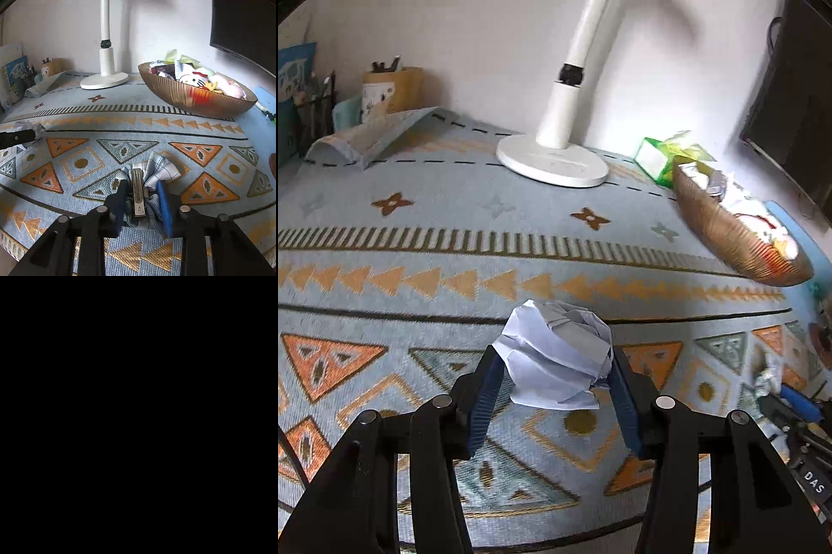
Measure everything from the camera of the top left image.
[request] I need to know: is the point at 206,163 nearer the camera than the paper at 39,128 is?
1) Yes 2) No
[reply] 1
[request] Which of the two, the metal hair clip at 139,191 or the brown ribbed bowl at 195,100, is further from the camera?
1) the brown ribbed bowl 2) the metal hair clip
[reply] 1
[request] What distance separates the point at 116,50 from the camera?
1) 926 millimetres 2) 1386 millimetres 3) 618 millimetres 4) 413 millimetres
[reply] 4
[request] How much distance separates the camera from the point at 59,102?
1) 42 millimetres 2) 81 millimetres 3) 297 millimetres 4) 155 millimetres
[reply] 3
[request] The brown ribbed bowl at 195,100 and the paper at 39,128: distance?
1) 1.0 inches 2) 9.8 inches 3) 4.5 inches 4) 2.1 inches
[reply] 2
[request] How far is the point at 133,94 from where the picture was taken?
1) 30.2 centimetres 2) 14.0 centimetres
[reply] 1
